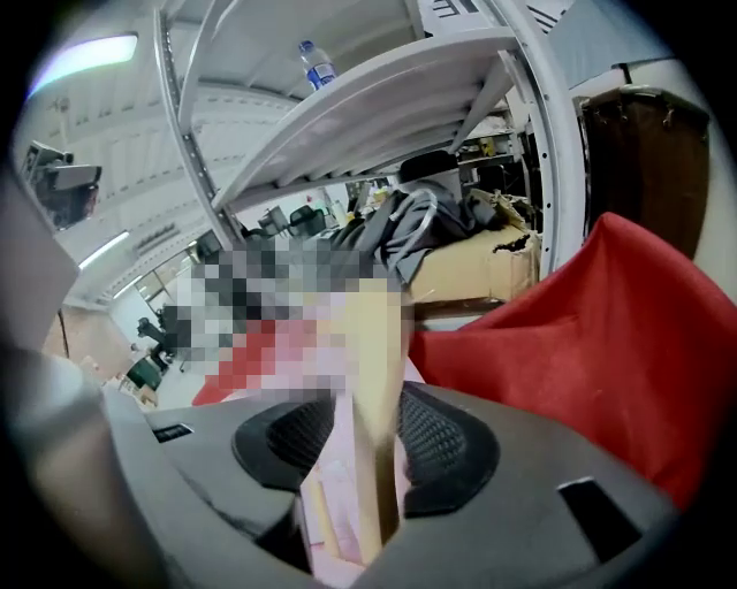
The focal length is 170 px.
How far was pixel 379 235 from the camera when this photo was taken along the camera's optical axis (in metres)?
0.256

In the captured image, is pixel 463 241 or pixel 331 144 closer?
pixel 463 241

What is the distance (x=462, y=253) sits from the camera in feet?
0.683

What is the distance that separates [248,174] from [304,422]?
355 mm

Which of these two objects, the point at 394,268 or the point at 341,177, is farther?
the point at 341,177

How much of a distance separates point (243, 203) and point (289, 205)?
4.300 m

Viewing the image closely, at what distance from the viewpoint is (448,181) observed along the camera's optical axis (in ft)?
1.419

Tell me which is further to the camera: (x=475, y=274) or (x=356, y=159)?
(x=356, y=159)

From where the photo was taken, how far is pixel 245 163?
0.631 ft

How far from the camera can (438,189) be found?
0.736ft

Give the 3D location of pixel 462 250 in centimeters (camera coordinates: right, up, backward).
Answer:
(12.6, 6.0, -20.7)

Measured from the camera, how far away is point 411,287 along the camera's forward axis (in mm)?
261

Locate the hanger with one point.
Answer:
(375, 379)

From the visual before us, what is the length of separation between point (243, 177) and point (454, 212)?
1.138 feet

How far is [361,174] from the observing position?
0.830 metres

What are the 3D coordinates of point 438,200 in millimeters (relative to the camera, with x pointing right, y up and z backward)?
(96, 127, -205)

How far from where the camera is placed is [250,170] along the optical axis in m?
0.219

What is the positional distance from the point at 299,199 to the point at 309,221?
7.640ft
